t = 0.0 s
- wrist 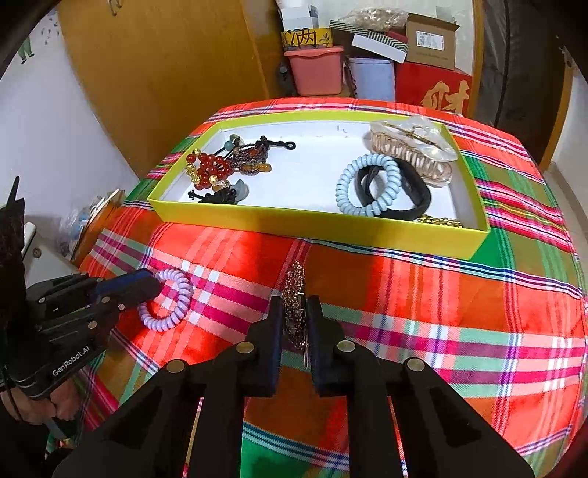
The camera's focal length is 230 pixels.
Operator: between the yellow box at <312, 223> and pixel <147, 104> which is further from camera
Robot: Pixel <147, 104>.
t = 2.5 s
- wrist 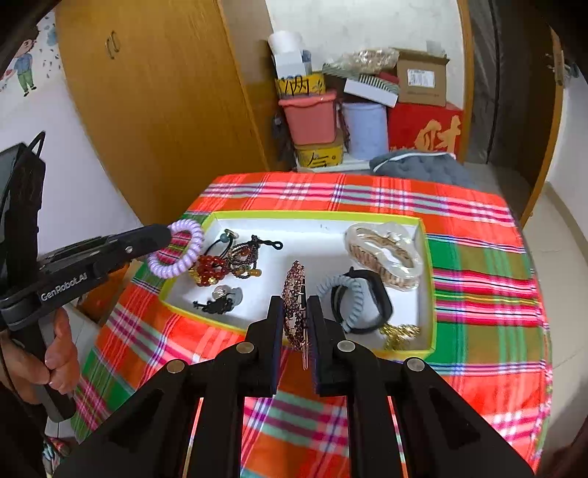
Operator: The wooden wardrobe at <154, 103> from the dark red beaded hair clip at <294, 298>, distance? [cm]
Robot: Around 79.5 centimeters.
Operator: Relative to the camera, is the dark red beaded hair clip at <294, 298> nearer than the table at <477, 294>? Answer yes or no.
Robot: Yes.
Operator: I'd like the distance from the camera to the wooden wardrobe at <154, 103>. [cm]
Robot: Around 53.0 centimeters.
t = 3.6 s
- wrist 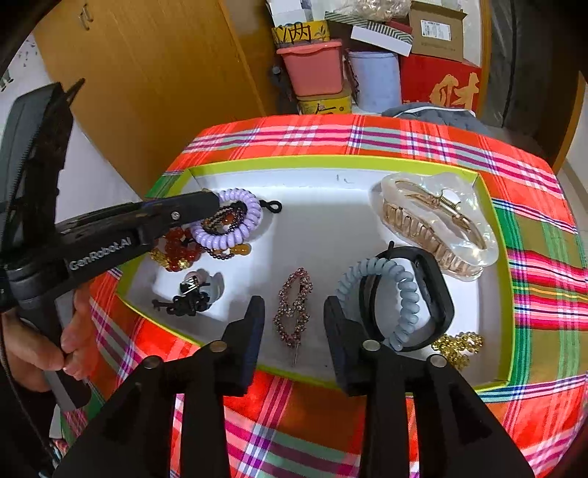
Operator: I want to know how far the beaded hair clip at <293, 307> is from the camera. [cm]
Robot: Around 14.2 centimeters.
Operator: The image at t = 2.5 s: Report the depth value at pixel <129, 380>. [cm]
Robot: Around 18.5 centimeters.
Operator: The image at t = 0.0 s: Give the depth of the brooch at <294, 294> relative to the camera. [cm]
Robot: Around 12.0 centimeters.
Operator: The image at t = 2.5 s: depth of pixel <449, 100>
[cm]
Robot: Around 76.3 centimeters.
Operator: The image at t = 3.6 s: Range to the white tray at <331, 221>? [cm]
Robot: Around 17.2 centimeters.
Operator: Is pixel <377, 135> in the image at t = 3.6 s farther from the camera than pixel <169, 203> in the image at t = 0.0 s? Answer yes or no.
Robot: Yes.
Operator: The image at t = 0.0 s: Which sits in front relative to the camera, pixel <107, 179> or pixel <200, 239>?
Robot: Pixel <200, 239>.
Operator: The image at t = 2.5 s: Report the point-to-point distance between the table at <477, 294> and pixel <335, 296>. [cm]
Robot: Around 16.4 centimeters.
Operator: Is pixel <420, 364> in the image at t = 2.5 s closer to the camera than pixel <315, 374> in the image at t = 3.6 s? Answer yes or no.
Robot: Yes.
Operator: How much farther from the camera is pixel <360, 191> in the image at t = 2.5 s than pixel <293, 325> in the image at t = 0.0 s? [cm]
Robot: 21.8 centimeters.
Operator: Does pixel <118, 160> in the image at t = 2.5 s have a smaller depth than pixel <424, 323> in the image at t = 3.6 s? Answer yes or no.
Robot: No.
